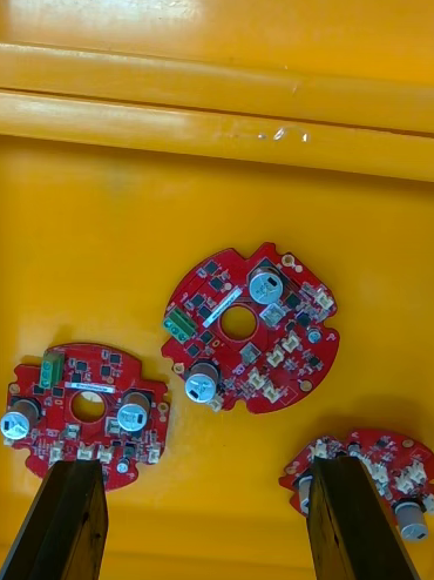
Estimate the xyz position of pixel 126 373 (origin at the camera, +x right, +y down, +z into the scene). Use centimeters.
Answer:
(-5.1, 4.7, 26.2)

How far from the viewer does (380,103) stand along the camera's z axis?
154 millimetres

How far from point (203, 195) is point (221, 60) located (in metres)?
0.064

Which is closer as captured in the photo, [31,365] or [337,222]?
[337,222]

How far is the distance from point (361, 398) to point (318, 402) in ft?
0.083

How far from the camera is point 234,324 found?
0.821ft

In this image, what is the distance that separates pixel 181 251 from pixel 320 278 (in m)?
0.075

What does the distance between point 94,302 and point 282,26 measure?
0.166 metres

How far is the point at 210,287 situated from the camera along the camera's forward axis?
0.242 metres

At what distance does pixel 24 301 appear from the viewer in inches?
9.87

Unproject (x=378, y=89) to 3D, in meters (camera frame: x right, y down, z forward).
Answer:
(0.055, -0.068, 0.152)

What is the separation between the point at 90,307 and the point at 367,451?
0.580 feet

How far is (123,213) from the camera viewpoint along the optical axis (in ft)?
0.761

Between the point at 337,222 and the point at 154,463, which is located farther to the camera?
the point at 154,463

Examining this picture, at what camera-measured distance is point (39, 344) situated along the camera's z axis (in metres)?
0.261

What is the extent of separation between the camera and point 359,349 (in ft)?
0.856

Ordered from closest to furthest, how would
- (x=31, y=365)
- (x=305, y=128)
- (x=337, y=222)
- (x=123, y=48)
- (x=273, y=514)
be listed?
(x=305, y=128), (x=123, y=48), (x=337, y=222), (x=31, y=365), (x=273, y=514)

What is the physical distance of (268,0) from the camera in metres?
0.197

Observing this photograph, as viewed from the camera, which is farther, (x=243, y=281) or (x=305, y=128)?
(x=243, y=281)

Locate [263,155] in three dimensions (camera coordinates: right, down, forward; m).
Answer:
(0.016, -0.048, 0.160)

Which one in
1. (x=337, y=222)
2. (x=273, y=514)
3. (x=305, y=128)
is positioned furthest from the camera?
(x=273, y=514)

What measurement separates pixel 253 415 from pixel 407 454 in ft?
0.295

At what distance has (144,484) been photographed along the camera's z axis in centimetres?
29.6
